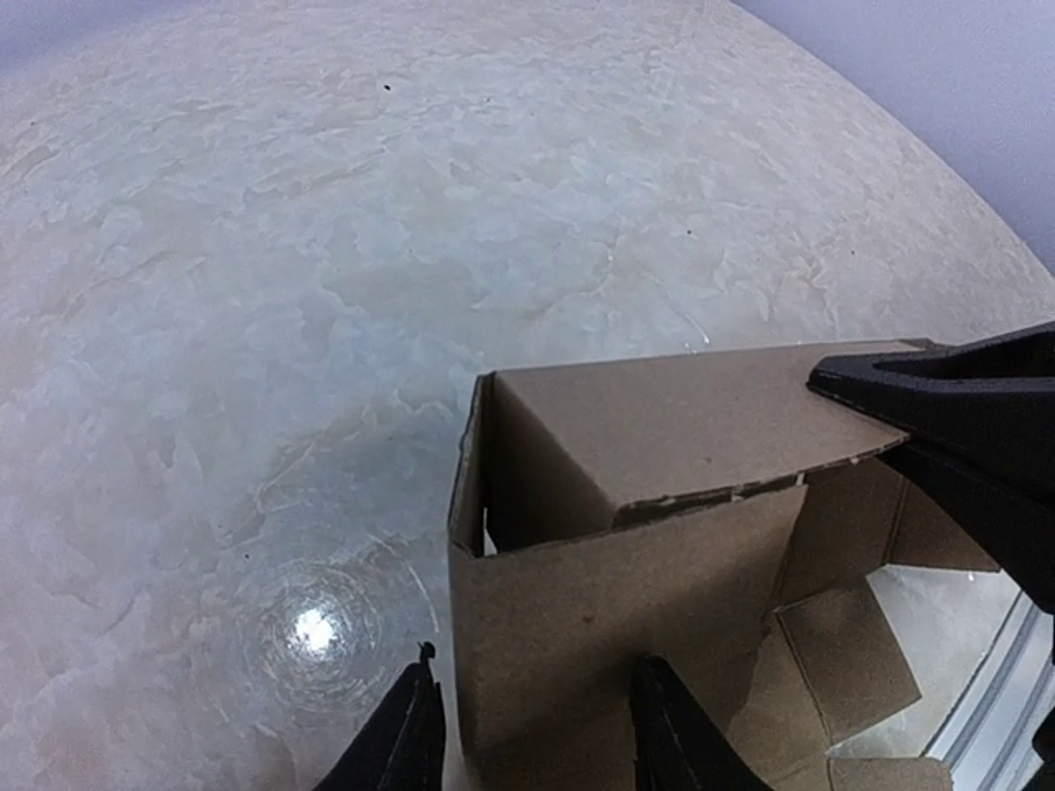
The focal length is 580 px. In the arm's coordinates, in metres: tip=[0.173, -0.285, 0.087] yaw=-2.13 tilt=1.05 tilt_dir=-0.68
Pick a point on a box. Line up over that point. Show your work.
Box: pixel (686, 510)
Where the gripper would land: (536, 684)
Gap right in the picture ≈ 0.017 m
Gap up in the picture ≈ 0.021 m
Picture right, in the arm's axes = (cos(yaw), sin(yaw)) = (cos(-2.13), sin(-2.13)) = (-0.531, -0.848)
Picture up, in the arm's axes = (-sin(yaw), cos(yaw)) = (0.848, -0.531)
Move = gap right * picture right + gap up * picture up = 0.017 * (-0.531, -0.848) + 0.021 * (0.848, -0.531) = (0.009, -0.026) m
Goal = tip + move = (0.173, -0.285) + (0.009, -0.026) = (0.182, -0.311) m
Length of the move = sqrt(0.009^2 + (-0.026)^2) = 0.028 m
Lined up to begin with (within 0.02 m)? 0.028 >= 0.02, so no
